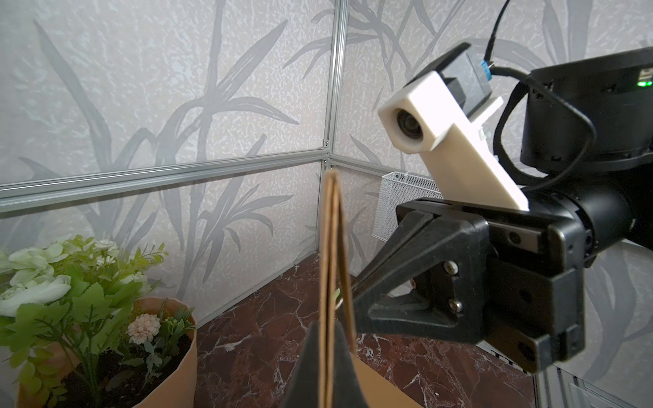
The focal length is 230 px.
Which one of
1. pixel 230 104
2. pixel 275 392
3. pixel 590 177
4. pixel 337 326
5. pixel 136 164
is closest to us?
pixel 337 326

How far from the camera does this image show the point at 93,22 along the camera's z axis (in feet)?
1.12

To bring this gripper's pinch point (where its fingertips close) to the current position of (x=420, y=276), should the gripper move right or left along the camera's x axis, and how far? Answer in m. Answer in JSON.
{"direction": "right", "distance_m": 0.062}

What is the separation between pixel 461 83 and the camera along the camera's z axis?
0.375ft

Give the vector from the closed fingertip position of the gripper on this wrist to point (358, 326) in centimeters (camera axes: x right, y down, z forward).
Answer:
(1.8, 1.2, 2.7)

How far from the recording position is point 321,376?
2.54 inches

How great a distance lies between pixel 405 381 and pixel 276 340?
1.042ft

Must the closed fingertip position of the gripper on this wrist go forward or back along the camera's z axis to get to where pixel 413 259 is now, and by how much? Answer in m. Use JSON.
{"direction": "forward", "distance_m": 0.025}

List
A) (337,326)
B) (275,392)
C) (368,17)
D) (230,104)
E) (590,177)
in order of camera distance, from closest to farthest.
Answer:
(337,326), (590,177), (275,392), (230,104), (368,17)

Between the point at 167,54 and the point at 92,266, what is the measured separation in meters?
0.36

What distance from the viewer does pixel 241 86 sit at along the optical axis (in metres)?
0.55

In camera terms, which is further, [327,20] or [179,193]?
[327,20]

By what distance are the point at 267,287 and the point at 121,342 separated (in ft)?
1.36

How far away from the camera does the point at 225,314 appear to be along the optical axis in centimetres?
63.4

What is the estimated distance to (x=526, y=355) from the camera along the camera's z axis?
10.8 centimetres

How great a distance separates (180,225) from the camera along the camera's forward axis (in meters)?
0.53

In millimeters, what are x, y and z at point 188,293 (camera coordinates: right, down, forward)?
(-351, 219, 588)

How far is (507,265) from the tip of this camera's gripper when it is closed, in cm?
9.4

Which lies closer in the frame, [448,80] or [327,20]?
[448,80]

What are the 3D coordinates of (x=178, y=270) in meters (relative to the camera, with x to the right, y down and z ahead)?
(-0.354, 0.153, 0.553)

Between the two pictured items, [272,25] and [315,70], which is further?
[315,70]

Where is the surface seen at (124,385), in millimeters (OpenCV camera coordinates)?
(-309, 264, 352)

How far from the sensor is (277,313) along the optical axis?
0.65 meters

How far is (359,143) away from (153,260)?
0.65 meters

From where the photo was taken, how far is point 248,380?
49.0 centimetres

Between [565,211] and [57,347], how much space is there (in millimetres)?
556

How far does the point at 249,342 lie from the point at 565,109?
2.175 ft
